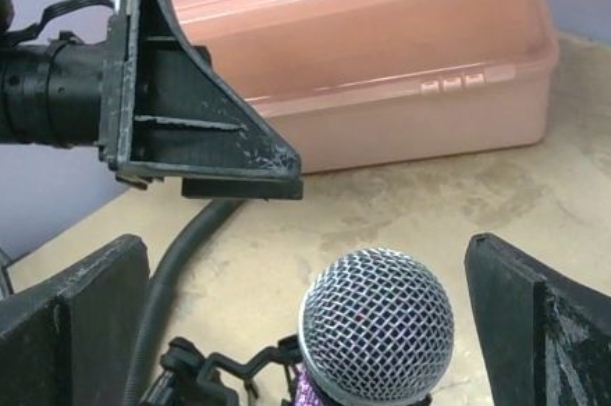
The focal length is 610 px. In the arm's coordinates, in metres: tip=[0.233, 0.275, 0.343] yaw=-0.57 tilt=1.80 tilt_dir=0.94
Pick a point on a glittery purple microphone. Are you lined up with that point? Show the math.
Glittery purple microphone: at (377, 313)
Where the gripper would land if lowered vertically: (357, 366)
Gap right in the image ≈ 0.009 m
Gap up in the image ≈ 0.010 m
Image right, in the arm's axes = (cos(yaw), sin(yaw)) = (cos(-0.57), sin(-0.57)) = (0.842, -0.540)
Image up, in the arm's axes = (-sin(yaw), cos(yaw)) = (0.540, 0.842)
Move = gap right × image right + gap up × image up = 0.009 × (0.842, -0.540) + 0.010 × (0.540, 0.842) = (0.013, 0.004) m
Goal = tip + move = (0.233, 0.275) + (0.013, 0.004) = (0.246, 0.279) m
Length of the move = √(0.013² + 0.004²) = 0.014 m
Lined up (within 0.02 m)? 0.014 < 0.02, so yes
